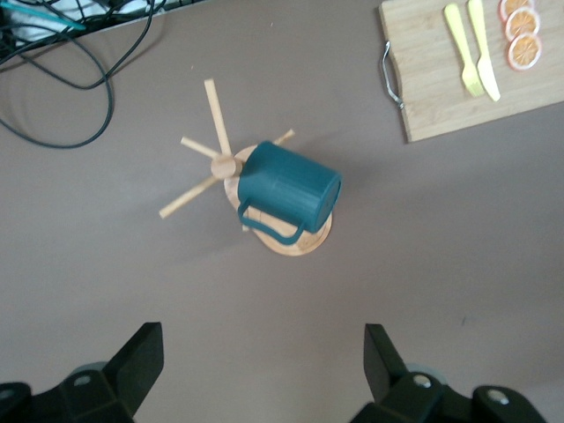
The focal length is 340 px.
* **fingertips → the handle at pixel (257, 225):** 227 millimeters
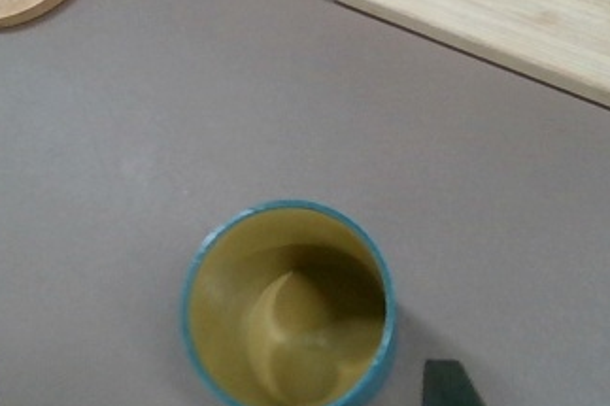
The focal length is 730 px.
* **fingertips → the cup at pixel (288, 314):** 210 millimeters
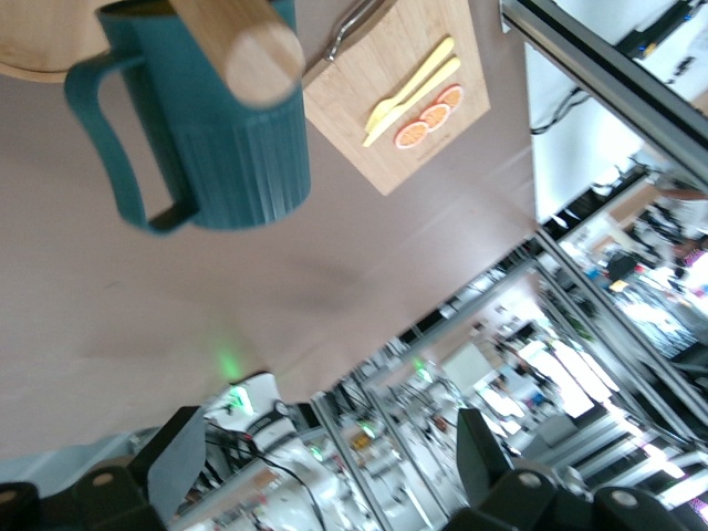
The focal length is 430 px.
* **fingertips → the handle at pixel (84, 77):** 163 millimeters
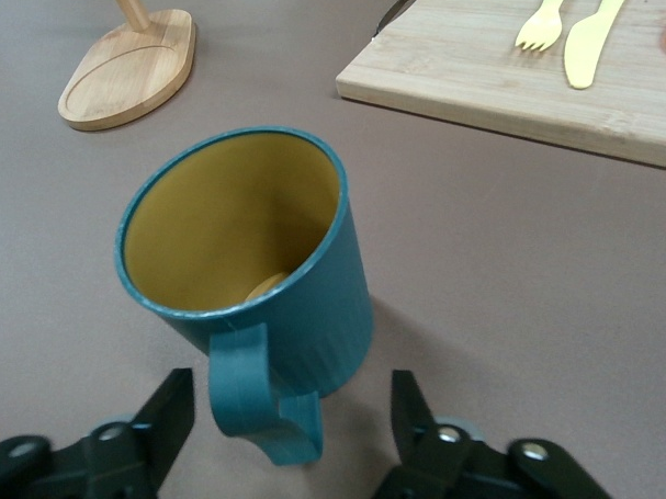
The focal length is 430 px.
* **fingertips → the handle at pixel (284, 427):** 37 millimeters
